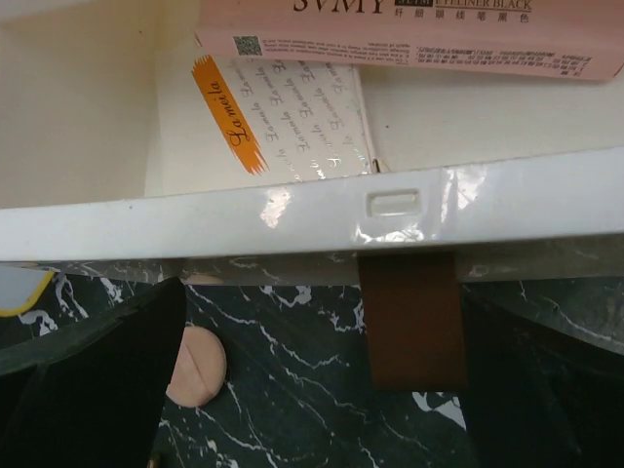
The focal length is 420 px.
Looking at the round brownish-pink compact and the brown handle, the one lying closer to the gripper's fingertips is the brown handle.
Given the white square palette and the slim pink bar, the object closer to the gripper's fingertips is the white square palette.
